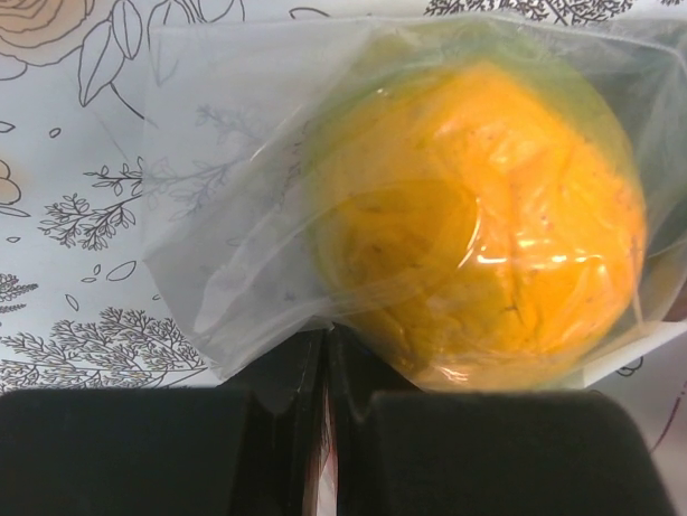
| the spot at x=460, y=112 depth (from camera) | 8cm |
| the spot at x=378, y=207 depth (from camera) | 9cm |
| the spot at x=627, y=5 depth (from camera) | 10cm |
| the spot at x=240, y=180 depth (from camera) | 11cm |
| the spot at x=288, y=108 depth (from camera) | 10cm |
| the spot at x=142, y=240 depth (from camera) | 12cm |
